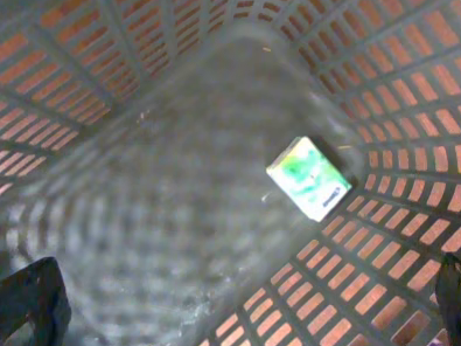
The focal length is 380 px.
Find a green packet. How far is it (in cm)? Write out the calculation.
Pixel: (302, 171)
Opposite edges: (283, 151), (334, 205)
Size in pixels = √((334 - 283)² + (205 - 151)²) = 74 px
Actual size ≈ 7.4 cm
Depth = focal length × actual size / size in pixels = 380 × 7.4 / 74 = 38.0 cm
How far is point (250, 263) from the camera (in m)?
0.39
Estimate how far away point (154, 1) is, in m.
0.24
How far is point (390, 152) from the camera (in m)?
0.37
